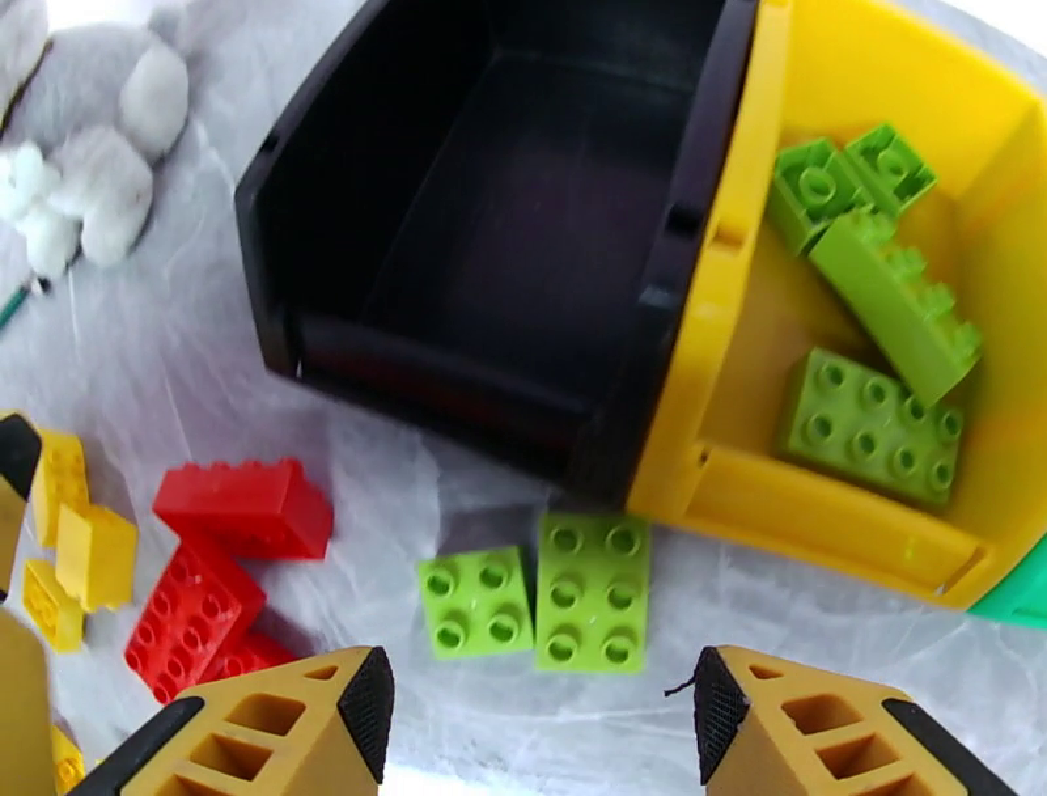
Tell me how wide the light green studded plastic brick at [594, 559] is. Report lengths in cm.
~3.1 centimetres
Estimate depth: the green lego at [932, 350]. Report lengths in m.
~0.128 metres
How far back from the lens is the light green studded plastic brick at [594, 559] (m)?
~0.151 metres
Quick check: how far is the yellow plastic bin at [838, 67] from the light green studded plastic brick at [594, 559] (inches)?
~7.7 inches
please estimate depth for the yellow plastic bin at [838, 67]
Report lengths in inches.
~6.0 inches
